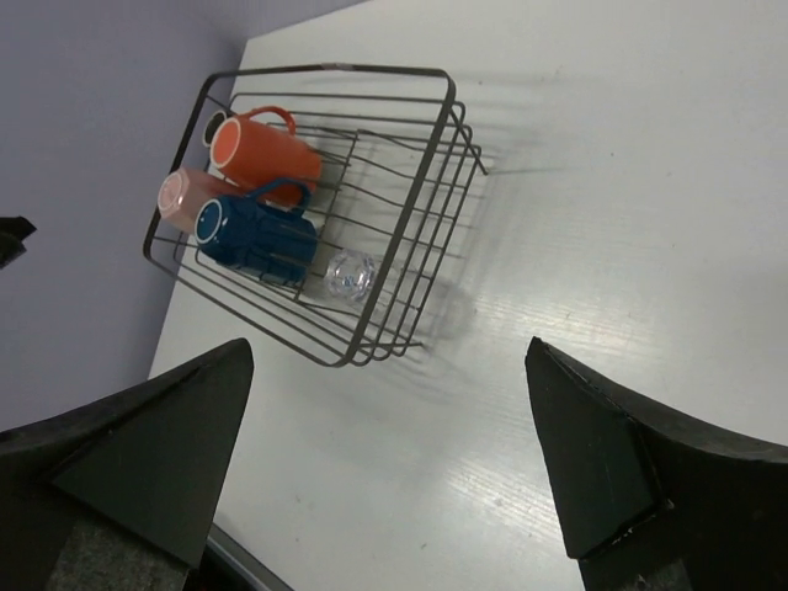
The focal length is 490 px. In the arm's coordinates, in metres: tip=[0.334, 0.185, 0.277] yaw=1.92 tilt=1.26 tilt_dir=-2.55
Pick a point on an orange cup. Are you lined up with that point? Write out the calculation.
Orange cup: pixel (253, 153)
Going straight down, the gripper lands at: (620, 406)
Offset right in the image ≈ -0.302 m
Offset up in the image ≈ 0.264 m
Image right, in the arm's axes = (cos(yaw), sin(yaw)) = (cos(1.92), sin(1.92)) = (-0.342, 0.940)
Image up, in the arm's axes = (-sin(yaw), cos(yaw)) = (-0.940, -0.342)
Move = offset right * image right + offset up * image up = -0.302 * (-0.342, 0.940) + 0.264 * (-0.940, -0.342) = (-0.145, -0.374) m
Goal = tip + move = (0.334, 0.185) + (-0.145, -0.374) = (0.189, -0.189) m
Length of the move = sqrt((-0.145)^2 + (-0.374)^2) = 0.401 m
Lined up (within 0.02 m)? 0.401 >= 0.02, so no
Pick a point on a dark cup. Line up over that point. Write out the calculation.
Dark cup: pixel (250, 237)
Going straight down, the gripper lands at: (620, 406)
Offset right in the image ≈ -0.305 m
Offset up in the image ≈ 0.174 m
Image right, in the arm's axes = (cos(yaw), sin(yaw)) = (cos(1.92), sin(1.92)) = (-0.342, 0.940)
Image up, in the arm's axes = (-sin(yaw), cos(yaw)) = (-0.940, -0.342)
Move = offset right * image right + offset up * image up = -0.305 * (-0.342, 0.940) + 0.174 * (-0.940, -0.342) = (-0.059, -0.346) m
Goal = tip + move = (0.334, 0.185) + (-0.059, -0.346) = (0.275, -0.161) m
Length of the move = sqrt((-0.059)^2 + (-0.346)^2) = 0.351 m
Lined up to begin with (within 0.02 m)? 0.351 >= 0.02, so no
